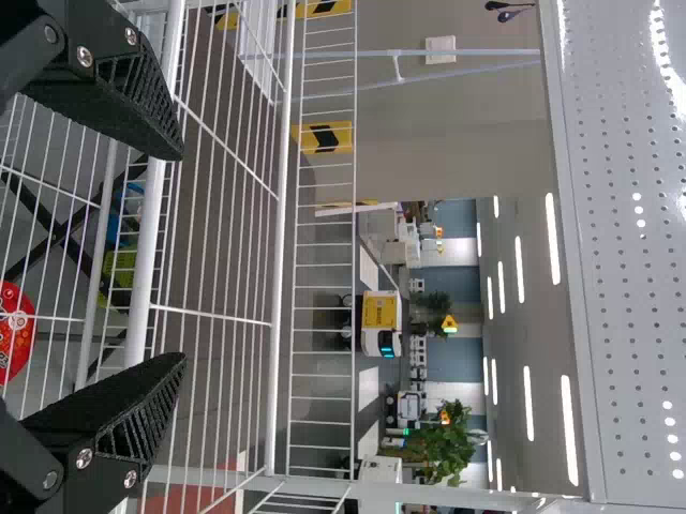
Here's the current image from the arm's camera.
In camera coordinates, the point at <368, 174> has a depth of 1.99m.
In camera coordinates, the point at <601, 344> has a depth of 0.45m.
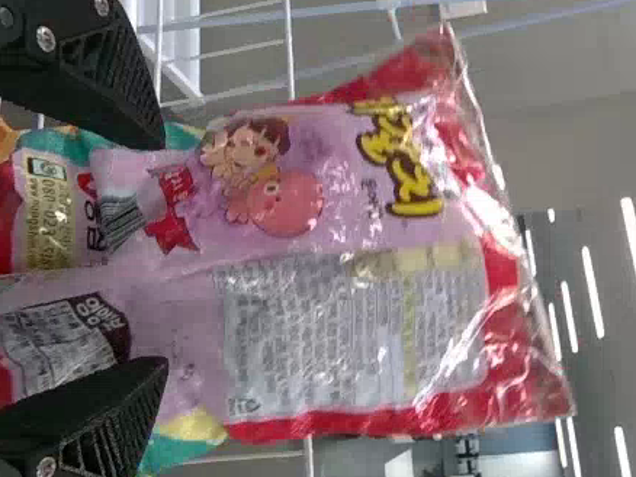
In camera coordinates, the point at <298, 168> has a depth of 0.21m.
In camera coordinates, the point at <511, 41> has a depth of 1.37m.
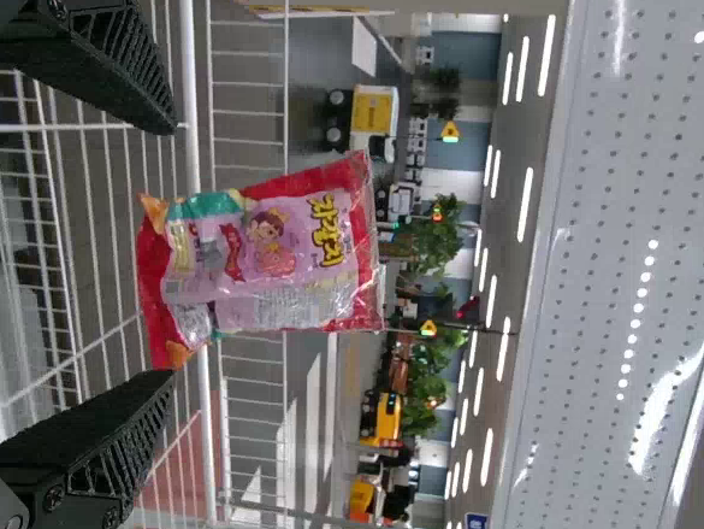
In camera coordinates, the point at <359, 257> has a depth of 0.45m.
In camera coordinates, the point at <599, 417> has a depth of 0.49m.
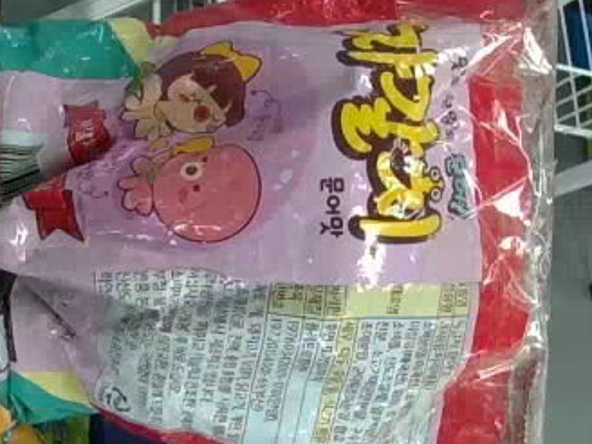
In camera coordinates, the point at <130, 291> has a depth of 0.16m.
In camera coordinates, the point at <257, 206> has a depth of 0.16m.
